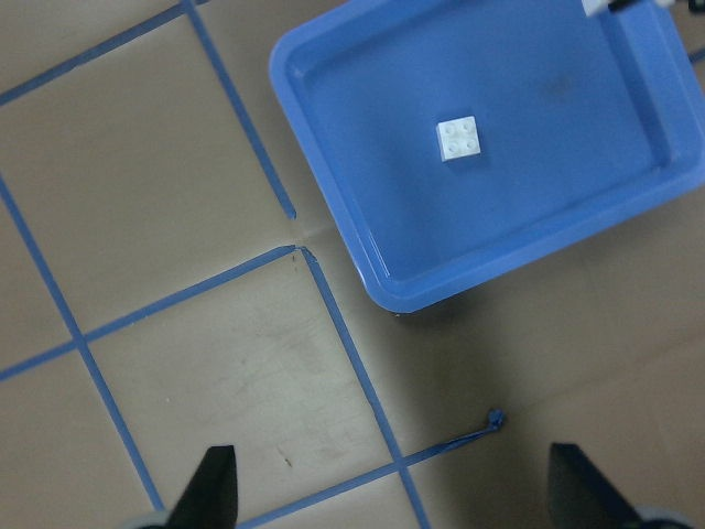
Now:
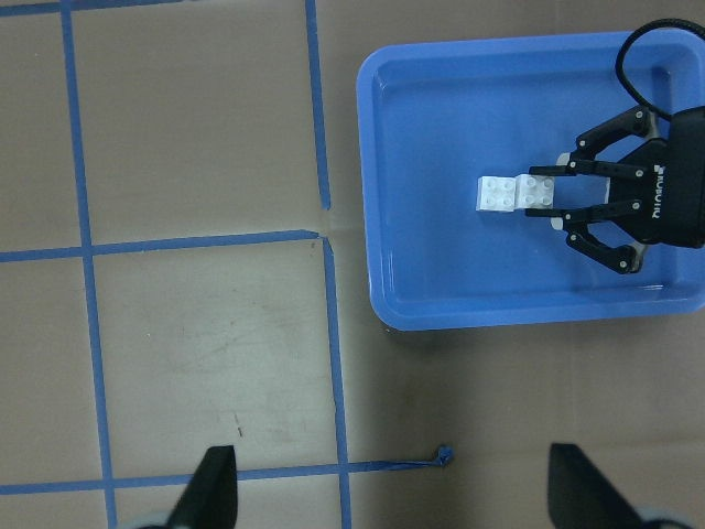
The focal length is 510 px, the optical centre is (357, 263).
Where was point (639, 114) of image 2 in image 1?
moved
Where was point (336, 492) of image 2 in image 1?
[401, 489]
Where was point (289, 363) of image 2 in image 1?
[311, 380]
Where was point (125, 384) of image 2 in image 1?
[163, 454]
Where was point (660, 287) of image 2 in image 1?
[659, 168]
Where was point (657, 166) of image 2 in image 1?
moved
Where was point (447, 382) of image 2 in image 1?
[475, 346]
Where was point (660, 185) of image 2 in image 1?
moved
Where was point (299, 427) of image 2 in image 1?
[344, 439]
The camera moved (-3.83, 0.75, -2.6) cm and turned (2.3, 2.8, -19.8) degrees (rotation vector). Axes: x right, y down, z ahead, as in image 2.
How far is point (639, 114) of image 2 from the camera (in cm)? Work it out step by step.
Same point in image 1: it moved, so can't triangulate
Depth by eye ~ 38.0 cm
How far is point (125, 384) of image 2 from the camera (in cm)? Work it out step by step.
Same point in image 1: (163, 454)
Lens distortion: small
Corrected for the turn = (163, 454) rotated by (-2.3, -2.8, 19.8) degrees = (72, 397)
Disparity in x = 72 - 125 = -53 px
Pixels from centre = 72 - 357 = -285 px
Depth = (focal length * move right - pixels from centre * move ahead) / disparity = (510 * (-3.83) - (-285) * (-2.6)) / (-53) = (-1953.3 - 741) / (-53) = -2694.3 / (-53) = 50.8 cm
